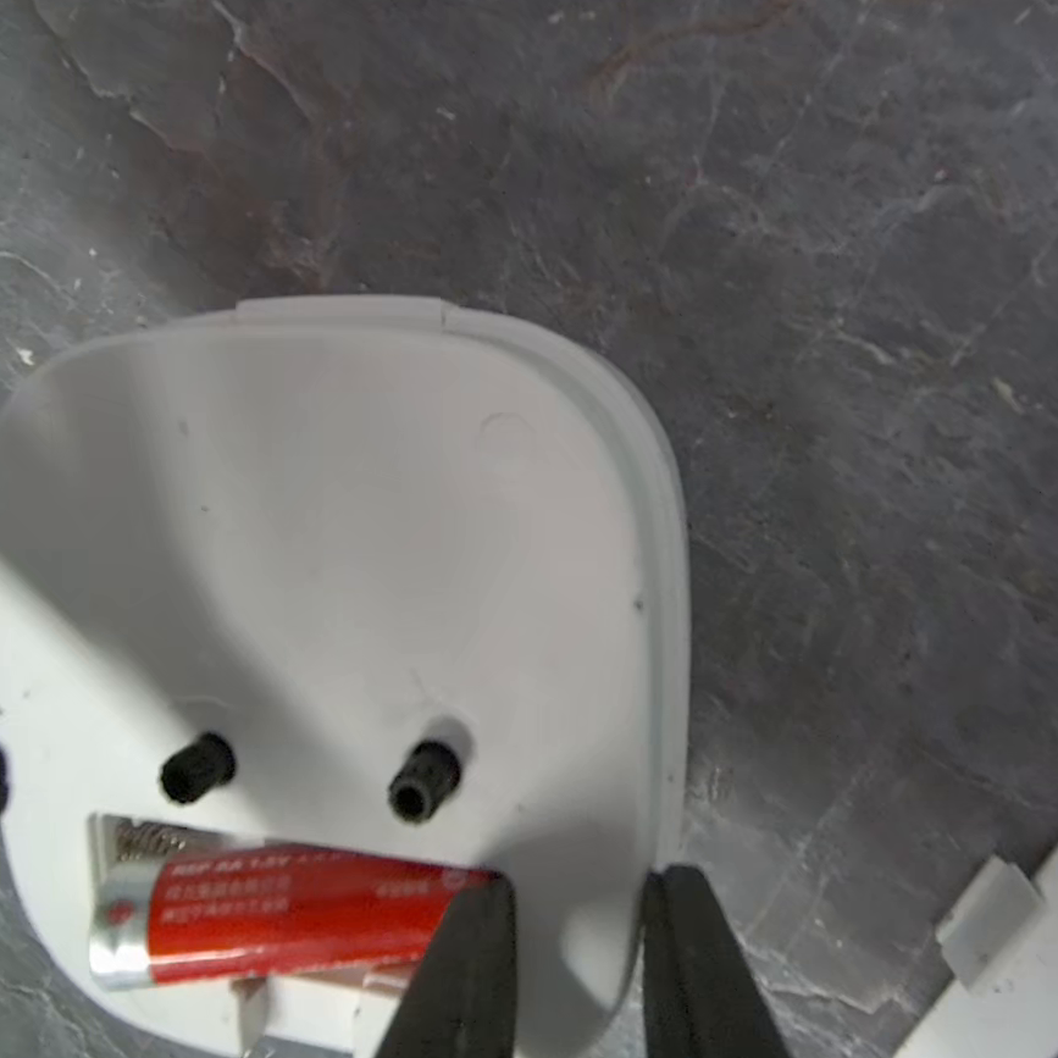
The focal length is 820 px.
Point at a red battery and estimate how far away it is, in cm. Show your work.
Location: (275, 909)
Opposite edges: (92, 927), (457, 893)
Apparent size = sqrt((457 - 92)^2 + (927 - 893)^2) = 367 px
Physical size: about 4.3 cm
Distance from the camera = focal length * physical size / apparent size = 820 * 4.3 / 367 = 9.6 cm
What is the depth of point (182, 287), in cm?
14.0
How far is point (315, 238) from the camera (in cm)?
13.3
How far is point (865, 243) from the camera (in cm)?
11.5
